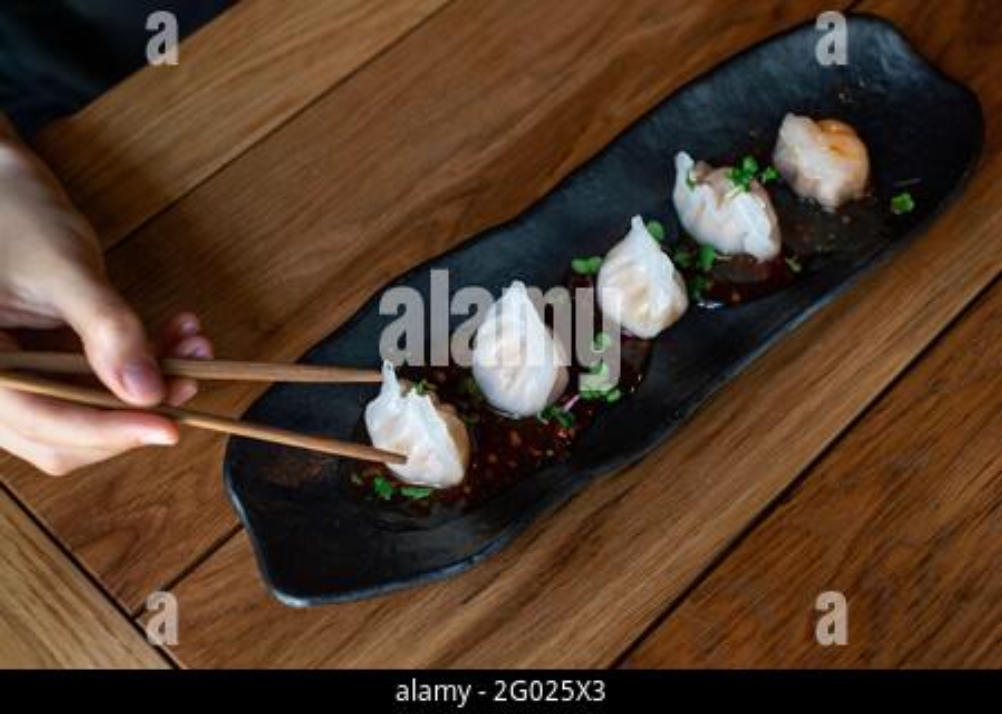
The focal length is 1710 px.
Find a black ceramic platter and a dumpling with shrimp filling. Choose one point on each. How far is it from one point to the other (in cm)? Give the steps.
Black ceramic platter: pixel (588, 224), depth ≈ 71.1 cm
Dumpling with shrimp filling: pixel (518, 355), depth ≈ 65.1 cm
Gap across the image ≈ 6.2 cm
Depth gap = 71.1 − 65.1 = 6.0 cm
Total distance = √(gap across the image² + depth gap²) = √(6.2² + 6.0²) = 8.6 cm
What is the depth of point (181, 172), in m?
0.73
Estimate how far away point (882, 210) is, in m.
0.71
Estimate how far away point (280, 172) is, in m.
0.73
